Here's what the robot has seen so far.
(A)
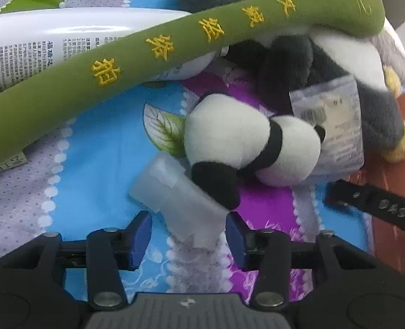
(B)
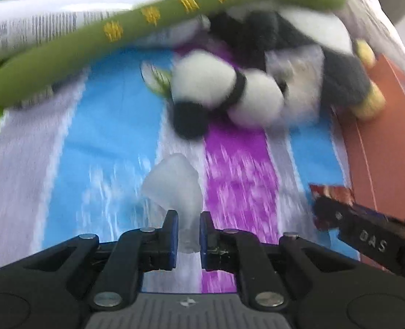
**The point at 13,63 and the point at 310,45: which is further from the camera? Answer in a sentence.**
The point at 310,45 is the more distant one.

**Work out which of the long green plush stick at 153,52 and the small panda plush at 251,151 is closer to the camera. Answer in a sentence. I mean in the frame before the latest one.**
It's the long green plush stick.

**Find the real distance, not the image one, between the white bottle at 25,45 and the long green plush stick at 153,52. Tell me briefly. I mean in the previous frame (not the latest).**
Somewhere around 8.0 cm.

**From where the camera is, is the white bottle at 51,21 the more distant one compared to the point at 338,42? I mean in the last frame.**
no

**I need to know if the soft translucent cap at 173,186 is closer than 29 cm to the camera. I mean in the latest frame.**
yes

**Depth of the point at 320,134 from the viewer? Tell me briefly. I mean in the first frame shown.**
Maybe 20.5 cm.

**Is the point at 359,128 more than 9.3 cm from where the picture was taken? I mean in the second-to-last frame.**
yes

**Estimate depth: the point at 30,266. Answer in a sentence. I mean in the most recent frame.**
I'd say 6.9 cm.

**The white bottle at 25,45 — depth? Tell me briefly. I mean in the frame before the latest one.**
12.8 cm, roughly.

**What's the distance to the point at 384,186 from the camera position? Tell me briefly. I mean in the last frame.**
28.0 cm from the camera.

